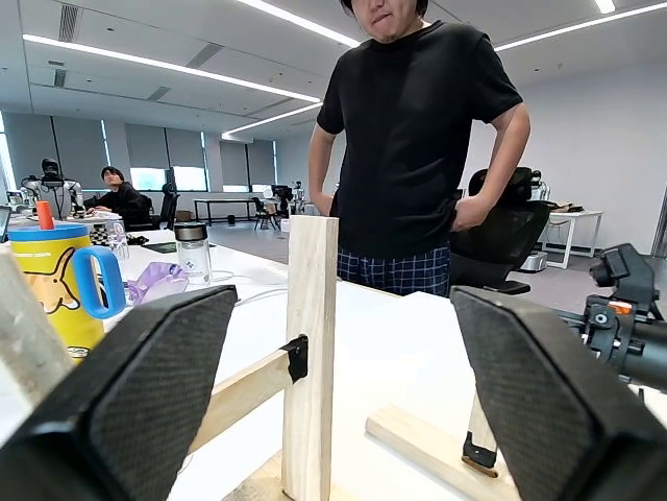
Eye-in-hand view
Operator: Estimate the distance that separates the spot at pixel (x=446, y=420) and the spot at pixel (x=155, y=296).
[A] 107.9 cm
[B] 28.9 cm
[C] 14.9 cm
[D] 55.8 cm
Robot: D
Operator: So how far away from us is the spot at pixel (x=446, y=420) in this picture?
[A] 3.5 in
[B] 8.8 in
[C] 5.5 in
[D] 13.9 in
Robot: D
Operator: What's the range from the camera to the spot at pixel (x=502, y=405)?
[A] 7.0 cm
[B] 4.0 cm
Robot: A
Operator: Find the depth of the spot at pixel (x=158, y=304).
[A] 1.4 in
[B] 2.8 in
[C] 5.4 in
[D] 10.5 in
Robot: B
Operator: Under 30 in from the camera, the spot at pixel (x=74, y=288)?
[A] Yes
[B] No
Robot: A
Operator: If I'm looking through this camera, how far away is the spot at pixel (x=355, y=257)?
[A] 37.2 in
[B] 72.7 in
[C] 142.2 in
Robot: A
